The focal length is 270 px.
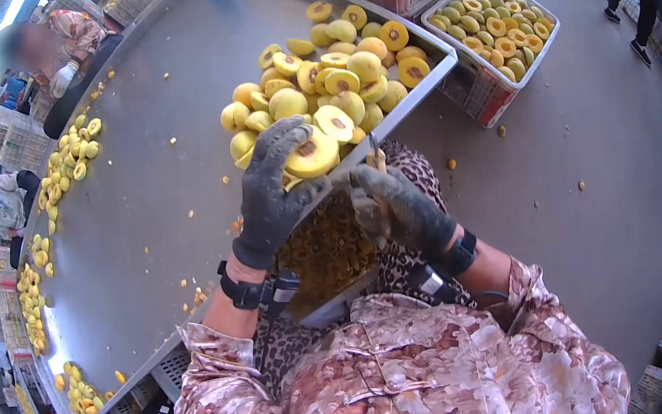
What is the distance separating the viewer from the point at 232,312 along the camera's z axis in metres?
0.298

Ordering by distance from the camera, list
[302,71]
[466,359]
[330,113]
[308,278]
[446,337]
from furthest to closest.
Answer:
[308,278] → [302,71] → [330,113] → [446,337] → [466,359]

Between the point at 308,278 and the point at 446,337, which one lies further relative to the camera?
the point at 308,278

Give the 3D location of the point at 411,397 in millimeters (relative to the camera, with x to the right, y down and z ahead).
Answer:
(61, 133, 152)

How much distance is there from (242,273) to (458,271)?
26.4 cm

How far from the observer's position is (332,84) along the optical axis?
432 mm

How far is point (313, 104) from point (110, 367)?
1004 millimetres

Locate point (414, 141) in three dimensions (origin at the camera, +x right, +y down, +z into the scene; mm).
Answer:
(297, -228, 911)

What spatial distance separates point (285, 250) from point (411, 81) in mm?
550

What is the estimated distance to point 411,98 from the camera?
43.5cm

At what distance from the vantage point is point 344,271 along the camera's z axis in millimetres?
718

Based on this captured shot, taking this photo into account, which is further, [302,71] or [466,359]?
[302,71]

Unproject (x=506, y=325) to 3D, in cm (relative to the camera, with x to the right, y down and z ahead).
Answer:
(24.1, 15.5, 28.3)

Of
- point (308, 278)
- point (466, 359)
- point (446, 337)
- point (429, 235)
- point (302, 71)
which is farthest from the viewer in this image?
point (308, 278)

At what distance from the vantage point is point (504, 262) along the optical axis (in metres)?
0.293

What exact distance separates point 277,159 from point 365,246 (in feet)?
1.608

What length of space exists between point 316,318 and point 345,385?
16.33 inches

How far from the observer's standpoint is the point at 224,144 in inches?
21.95

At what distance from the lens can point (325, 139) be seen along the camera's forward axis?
307 millimetres

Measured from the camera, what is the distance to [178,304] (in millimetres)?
517

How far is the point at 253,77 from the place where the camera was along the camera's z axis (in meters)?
0.607

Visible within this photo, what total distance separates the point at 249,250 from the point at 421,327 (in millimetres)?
208
